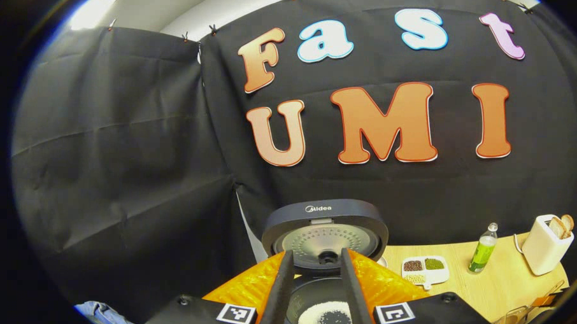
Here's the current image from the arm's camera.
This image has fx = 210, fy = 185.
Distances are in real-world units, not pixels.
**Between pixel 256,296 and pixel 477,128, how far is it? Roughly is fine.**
757 millimetres

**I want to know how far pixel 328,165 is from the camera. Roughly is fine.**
793 millimetres

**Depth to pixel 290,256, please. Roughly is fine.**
134 millimetres

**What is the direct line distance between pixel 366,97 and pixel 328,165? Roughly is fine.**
336 millimetres

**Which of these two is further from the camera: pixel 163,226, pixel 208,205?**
pixel 208,205

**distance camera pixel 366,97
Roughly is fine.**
632 millimetres

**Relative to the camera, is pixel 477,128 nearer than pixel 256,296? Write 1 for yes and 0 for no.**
0

